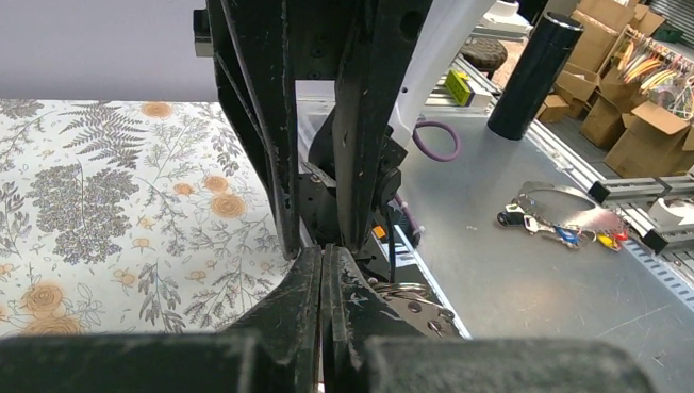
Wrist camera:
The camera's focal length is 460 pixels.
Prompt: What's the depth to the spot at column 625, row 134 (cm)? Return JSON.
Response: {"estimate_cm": 269.5}

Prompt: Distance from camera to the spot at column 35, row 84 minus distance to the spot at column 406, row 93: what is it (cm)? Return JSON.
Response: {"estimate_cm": 17.6}

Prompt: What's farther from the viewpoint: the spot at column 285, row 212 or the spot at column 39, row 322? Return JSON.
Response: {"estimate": "spot at column 39, row 322"}

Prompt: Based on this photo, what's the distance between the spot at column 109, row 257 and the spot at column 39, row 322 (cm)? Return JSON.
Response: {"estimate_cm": 8.2}

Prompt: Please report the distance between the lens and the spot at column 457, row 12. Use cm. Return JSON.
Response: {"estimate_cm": 39.5}

